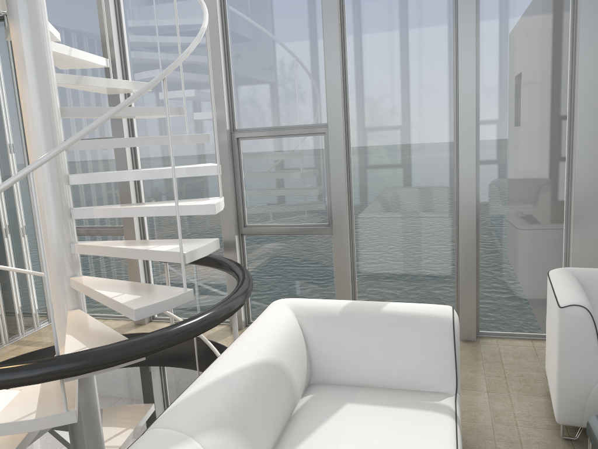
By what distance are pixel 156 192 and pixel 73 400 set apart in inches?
89.6

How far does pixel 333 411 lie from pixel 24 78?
2.41 meters

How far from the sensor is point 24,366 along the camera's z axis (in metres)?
2.11

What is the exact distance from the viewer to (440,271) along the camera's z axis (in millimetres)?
3873

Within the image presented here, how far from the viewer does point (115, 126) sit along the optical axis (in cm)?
426

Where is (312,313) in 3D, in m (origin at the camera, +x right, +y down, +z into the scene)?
(0.06, 0.44, 2.55)

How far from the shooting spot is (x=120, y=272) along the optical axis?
4.65m

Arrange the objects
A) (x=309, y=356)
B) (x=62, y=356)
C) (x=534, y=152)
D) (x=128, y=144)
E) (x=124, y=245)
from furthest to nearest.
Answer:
(x=534, y=152), (x=128, y=144), (x=124, y=245), (x=309, y=356), (x=62, y=356)

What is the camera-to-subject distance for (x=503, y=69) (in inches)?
138

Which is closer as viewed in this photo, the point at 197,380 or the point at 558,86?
the point at 197,380

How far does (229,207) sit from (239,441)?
102 inches

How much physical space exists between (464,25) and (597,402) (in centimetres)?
239

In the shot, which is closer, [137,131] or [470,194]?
[470,194]

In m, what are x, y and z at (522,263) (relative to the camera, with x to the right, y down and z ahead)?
(1.60, 0.28, 3.71)

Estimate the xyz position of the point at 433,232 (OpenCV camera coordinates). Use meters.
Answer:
(0.99, 0.06, 3.84)

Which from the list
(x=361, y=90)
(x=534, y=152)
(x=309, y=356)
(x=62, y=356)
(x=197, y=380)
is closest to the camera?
(x=197, y=380)

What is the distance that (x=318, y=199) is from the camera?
13.2ft

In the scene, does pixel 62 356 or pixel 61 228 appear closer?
pixel 62 356

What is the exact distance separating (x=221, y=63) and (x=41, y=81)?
141 centimetres

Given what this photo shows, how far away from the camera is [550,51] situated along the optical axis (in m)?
3.42

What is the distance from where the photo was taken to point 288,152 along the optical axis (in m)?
4.03

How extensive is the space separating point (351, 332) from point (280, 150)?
1.95 metres

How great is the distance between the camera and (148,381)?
4.63 meters
